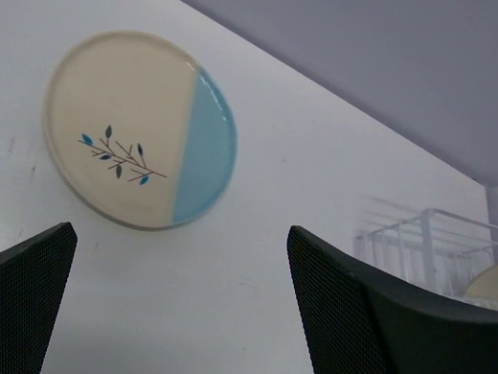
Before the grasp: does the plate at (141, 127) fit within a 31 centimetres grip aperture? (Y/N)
Y

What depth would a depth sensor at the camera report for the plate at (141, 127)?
38.4 centimetres.

